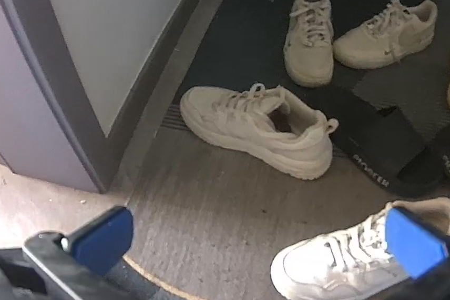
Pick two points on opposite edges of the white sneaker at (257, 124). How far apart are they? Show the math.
Real size ≈ 11.6 cm
Opposite edges: (247, 152), (272, 88)
Size in pixels = √((272 − 247)² + (152 − 88)²) = 69 px
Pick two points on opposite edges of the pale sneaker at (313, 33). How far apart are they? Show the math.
Real size ≈ 9.8 cm
Opposite edges: (287, 33), (332, 33)
Size in pixels = 332 − 287 = 45 px
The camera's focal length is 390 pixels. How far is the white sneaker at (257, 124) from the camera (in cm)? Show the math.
Distance = focal length × real size / size in pixels = 390 × 11.6 / 69 = 65.6 cm
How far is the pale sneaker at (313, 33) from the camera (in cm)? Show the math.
Distance = focal length × real size / size in pixels = 390 × 9.8 / 45 = 84.9 cm
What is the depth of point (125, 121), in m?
0.700
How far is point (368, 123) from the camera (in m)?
0.698
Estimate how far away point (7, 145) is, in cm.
59.1
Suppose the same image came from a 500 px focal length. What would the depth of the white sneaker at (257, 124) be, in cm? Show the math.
Distance = focal length × real size / size in pixels = 500 × 11.6 / 69 = 84.1 cm
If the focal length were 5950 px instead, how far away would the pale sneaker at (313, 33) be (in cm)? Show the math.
Distance = focal length × real size / size in pixels = 5950 × 9.8 / 45 = 1295.8 cm
